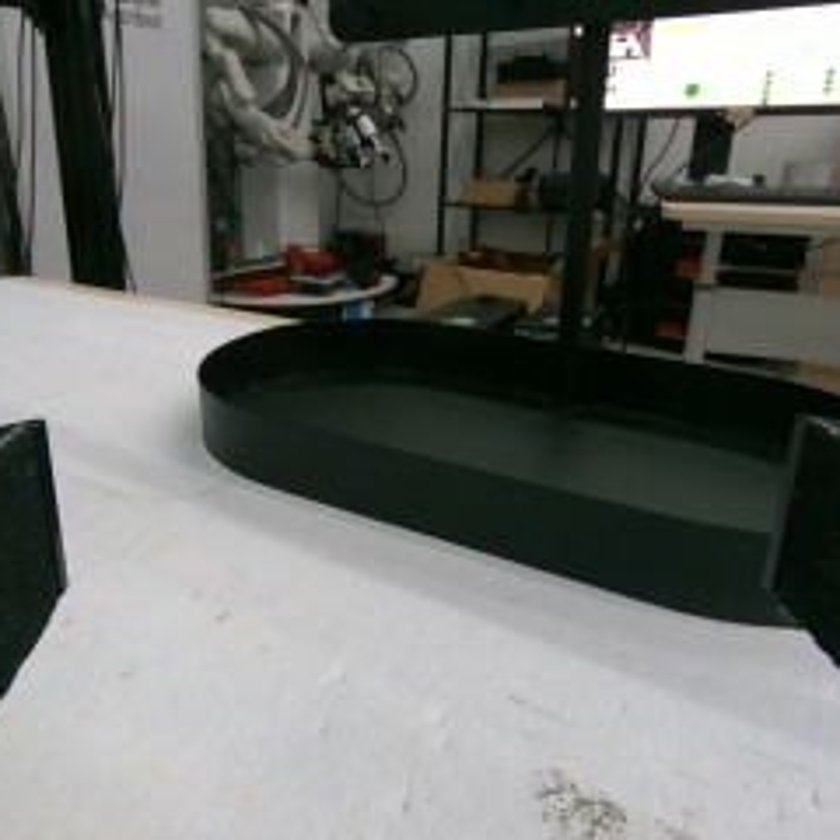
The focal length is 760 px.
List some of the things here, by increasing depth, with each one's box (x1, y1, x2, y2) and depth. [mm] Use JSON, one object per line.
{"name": "cardboard box", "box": [416, 238, 620, 315], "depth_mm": 2712}
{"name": "cardboard box", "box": [486, 80, 567, 108], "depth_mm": 2881}
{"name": "black metal shelf", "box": [434, 35, 574, 252], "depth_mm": 3093}
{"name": "white desk", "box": [214, 276, 396, 318], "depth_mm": 3141}
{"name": "cardboard box", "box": [462, 178, 525, 206], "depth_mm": 3192}

